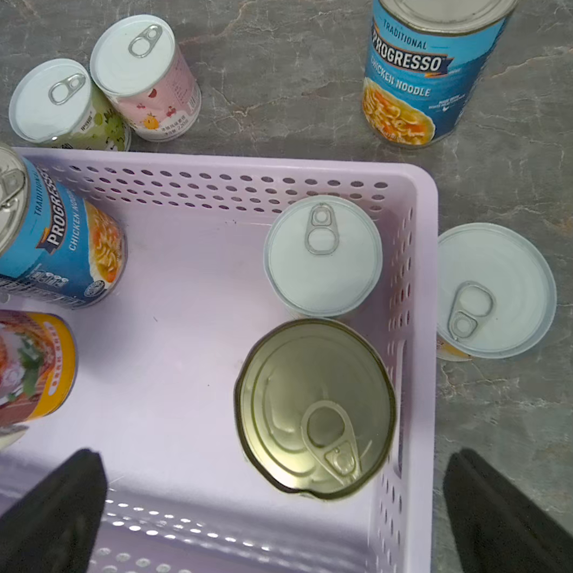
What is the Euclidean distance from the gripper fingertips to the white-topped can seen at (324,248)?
The distance separating the white-topped can seen at (324,248) from the fingertips is 0.151 metres.
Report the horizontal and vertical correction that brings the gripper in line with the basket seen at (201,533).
In the wrist camera view, aligning the jaws with the basket seen at (201,533) takes a move of 0.049 metres left and 0.184 metres down.
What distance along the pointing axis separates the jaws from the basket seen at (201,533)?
For the fingertips to be even with the basket seen at (201,533), the arm must advance 0.089 metres.
